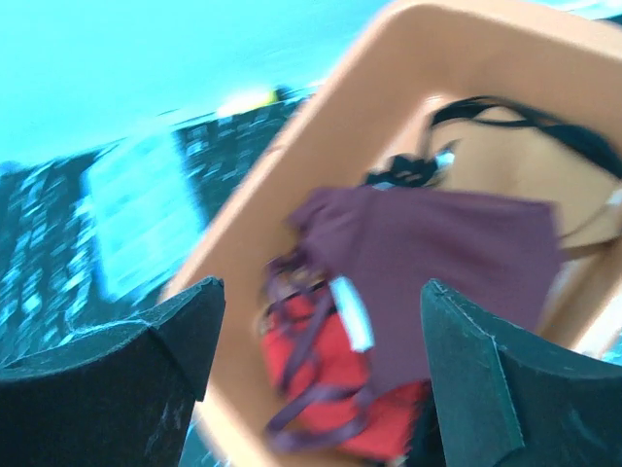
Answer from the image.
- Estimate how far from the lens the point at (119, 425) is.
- The point at (119, 425) sits about 7.9 centimeters away.
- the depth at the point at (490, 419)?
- Roughly 7.8 centimeters from the viewpoint.
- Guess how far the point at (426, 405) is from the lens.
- 29.7 centimeters, roughly.
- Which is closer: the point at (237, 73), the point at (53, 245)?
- The point at (237, 73) is the nearer one.
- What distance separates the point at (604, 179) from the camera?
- Roughly 31.0 centimeters from the viewpoint.
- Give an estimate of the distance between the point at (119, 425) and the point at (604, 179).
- That's roughly 35.9 centimeters.
